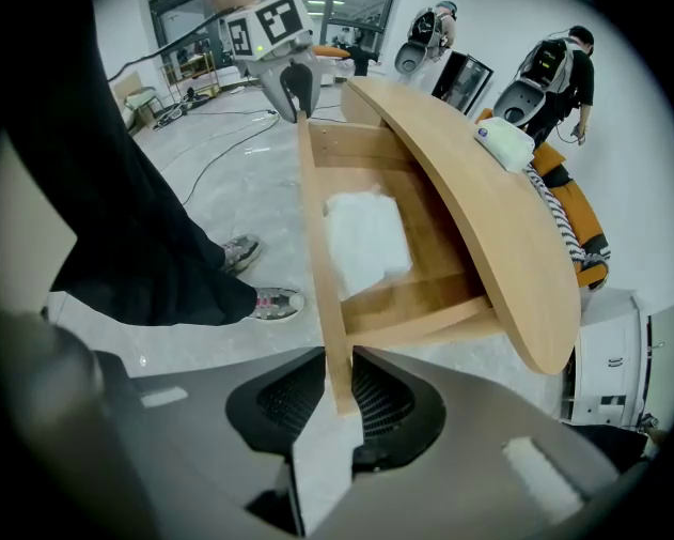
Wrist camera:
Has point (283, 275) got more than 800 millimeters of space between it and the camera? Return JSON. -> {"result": false}
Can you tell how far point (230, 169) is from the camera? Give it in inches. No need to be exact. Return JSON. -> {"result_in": 28}
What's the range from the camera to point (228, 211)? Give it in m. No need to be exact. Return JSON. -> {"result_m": 0.61}
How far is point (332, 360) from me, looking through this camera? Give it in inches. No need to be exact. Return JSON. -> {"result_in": 4}
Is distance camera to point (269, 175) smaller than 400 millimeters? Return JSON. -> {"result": false}
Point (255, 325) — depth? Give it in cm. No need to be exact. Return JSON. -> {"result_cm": 47}
